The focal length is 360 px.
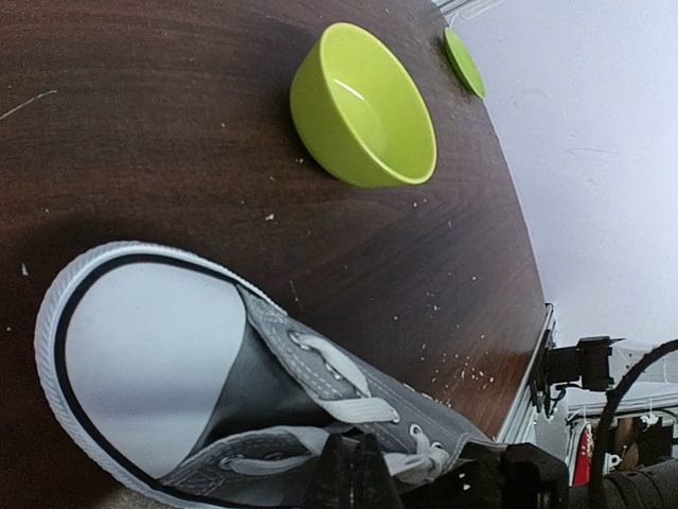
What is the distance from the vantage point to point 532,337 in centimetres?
53.5

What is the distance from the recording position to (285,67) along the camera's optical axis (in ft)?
0.70

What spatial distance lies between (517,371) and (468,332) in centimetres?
17.5

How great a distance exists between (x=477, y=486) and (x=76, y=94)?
23.8 centimetres

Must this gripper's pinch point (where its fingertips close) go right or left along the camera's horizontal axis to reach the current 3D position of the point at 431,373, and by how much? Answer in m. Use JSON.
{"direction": "right", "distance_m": 0.065}

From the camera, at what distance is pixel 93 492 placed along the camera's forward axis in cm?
8.9

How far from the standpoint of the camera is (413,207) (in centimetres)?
30.3

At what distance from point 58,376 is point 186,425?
40mm

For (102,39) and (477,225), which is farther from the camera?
(477,225)

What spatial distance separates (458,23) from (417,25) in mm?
299

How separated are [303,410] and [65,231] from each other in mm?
110

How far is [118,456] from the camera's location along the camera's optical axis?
7.9cm

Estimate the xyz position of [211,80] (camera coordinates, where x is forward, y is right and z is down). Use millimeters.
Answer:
(168, -75, -101)

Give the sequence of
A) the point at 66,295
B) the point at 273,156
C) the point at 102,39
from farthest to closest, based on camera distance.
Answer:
1. the point at 273,156
2. the point at 102,39
3. the point at 66,295

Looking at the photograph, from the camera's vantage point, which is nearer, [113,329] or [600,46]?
[113,329]

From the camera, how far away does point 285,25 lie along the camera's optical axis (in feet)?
0.73

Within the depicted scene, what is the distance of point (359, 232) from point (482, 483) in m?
0.17

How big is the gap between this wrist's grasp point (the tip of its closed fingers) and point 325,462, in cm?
1.9

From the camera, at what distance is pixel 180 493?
0.299ft

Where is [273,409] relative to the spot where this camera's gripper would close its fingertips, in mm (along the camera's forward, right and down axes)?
(15, -25, -6)

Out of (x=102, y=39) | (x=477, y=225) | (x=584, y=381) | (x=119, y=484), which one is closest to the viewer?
(x=119, y=484)

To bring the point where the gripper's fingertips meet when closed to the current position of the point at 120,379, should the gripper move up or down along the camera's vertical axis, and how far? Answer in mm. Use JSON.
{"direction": "up", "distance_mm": 22}

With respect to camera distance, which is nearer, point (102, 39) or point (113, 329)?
point (113, 329)

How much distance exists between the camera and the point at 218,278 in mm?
111

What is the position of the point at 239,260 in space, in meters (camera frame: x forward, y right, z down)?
(0.164, -0.051, -0.002)

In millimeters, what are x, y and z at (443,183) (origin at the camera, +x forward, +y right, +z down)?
(364, 101, -86)

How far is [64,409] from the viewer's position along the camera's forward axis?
0.234ft
